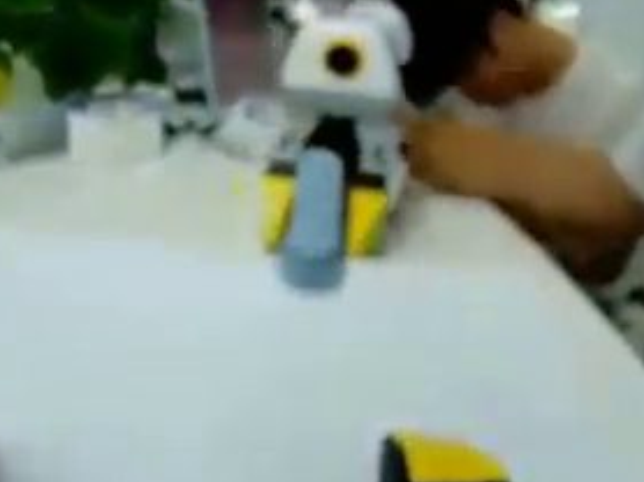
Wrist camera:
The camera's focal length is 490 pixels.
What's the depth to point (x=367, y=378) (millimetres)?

166 mm

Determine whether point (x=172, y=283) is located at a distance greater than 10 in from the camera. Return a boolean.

False

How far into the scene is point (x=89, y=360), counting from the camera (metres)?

0.151 m

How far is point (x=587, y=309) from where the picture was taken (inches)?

9.1 in

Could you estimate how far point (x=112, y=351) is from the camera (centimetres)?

16.0 cm

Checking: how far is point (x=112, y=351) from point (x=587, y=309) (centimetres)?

22.5 cm

